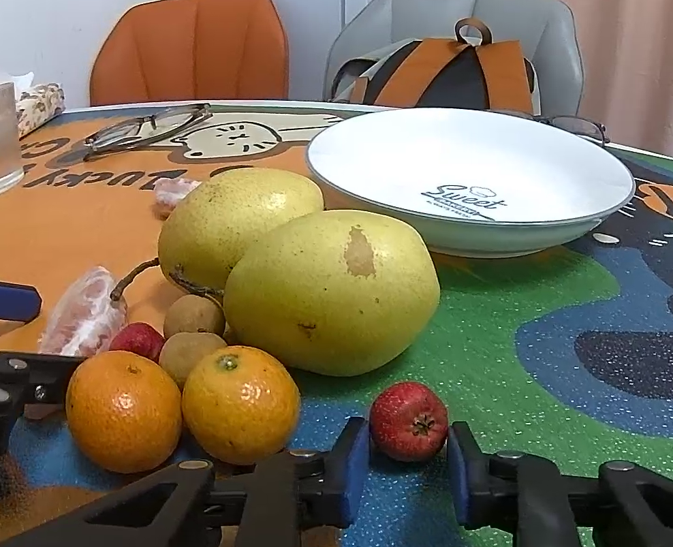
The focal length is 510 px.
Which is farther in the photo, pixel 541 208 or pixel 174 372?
pixel 541 208

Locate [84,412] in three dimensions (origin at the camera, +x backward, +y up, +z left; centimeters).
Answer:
(-14.0, -4.1, 7.9)

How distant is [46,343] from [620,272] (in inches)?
11.51

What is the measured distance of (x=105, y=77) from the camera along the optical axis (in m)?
1.017

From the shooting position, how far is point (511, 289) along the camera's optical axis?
24.0cm

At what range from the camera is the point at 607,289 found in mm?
238

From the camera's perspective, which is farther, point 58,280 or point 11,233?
point 11,233

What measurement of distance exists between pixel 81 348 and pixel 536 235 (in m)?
0.208

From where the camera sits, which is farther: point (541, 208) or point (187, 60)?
point (187, 60)

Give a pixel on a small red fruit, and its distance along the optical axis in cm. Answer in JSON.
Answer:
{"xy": [411, 419], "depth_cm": 13.7}

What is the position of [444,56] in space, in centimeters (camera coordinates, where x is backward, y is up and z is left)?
(-76.9, 36.0, -16.7)

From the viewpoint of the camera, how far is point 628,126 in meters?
1.315

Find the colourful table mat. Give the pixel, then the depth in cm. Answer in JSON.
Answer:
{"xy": [532, 336], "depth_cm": 20.9}

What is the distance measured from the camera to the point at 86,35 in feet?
3.179

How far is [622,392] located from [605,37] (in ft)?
4.724

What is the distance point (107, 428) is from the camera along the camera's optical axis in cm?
13.9

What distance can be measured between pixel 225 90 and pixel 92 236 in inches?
34.87

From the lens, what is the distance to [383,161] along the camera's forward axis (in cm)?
35.0

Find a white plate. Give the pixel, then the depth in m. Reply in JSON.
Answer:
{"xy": [600, 180], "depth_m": 0.290}

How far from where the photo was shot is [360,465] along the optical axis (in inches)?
4.52
